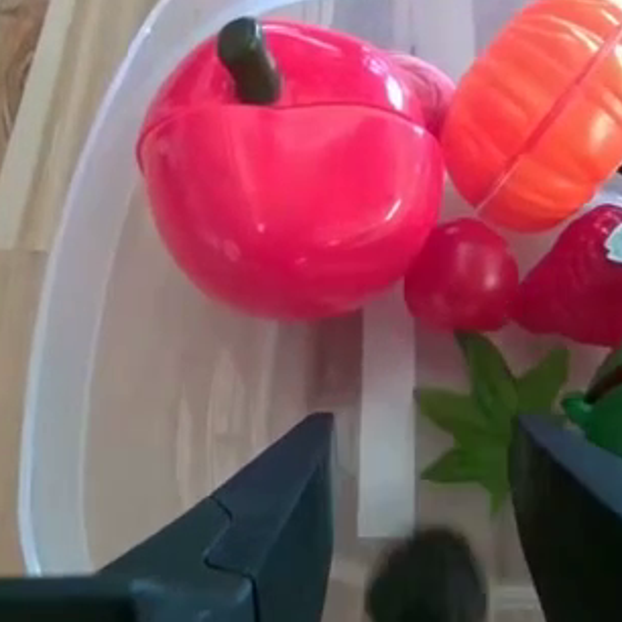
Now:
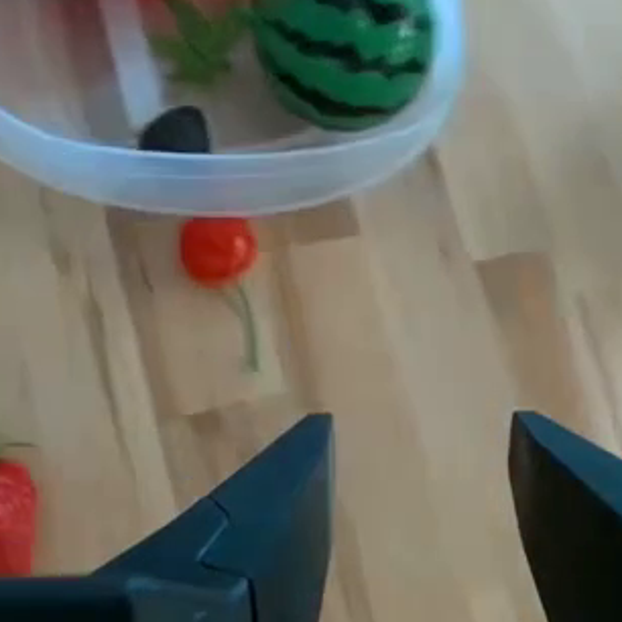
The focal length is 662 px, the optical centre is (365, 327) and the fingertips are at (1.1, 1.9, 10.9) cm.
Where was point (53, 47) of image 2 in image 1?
[284, 401]
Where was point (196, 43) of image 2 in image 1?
[490, 407]
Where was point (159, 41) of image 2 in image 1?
[433, 405]
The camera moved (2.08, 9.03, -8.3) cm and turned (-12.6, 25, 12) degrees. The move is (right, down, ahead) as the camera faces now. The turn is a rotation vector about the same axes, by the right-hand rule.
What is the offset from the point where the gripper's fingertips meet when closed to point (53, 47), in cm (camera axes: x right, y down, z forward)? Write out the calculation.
In image 1: (284, 401)
Lens distortion: small
Without the rotation = (284, 401) rotated by (12.6, -25, -12) degrees = (-41, 305)
Disparity in y = 305 - 47 = 258 px
Pixels from centre = 305 - 327 = -22 px
Depth = (focal length × move down - pixels from centre × move ahead) / disparity = (662 × 9.03 - (-22) × (-8.3)) / 258 = (5977.86 - 182.6) / 258 = 5795.26 / 258 = 22.5 cm
Right of the camera = (x - centre x) × depth / focal length = (53 - 365) × 22.5 / 662 = -10.6 cm
Down from the camera = (y - centre y) × depth / focal length = (47 - 327) × 22.5 / 662 = -9.5 cm
From the fingertips = (right, down, depth) - fingertips = (-10.6, -9.5, 22.5) - (1.1, 1.9, 10.9) = (-11.7, -11.4, 11.6) cm
Is that point where the fingertips would close? no
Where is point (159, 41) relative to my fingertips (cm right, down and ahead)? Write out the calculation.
In image 1: (433, 405)
Lens distortion: small
Without the rotation = (433, 405) rotated by (12.6, -25, -12) degrees = (136, 273)
Disparity in y = 273 - 41 = 232 px
Pixels from centre = 273 - 327 = -54 px
Depth = (focal length × move down - pixels from centre × move ahead) / disparity = (662 × 9.03 - (-54) × (-8.3)) / 232 = (5977.86 - 448.2) / 232 = 5529.66 / 232 = 23.8 cm
Right of the camera ≈ -7.5 cm
Down from the camera ≈ -10.4 cm
From the fingertips = (right, down, depth) - fingertips = (-7.5, -10.4, 23.8) - (1.1, 1.9, 10.9) = (-8.6, -12.3, 12.9) cm
Is that point where the fingertips would close? no
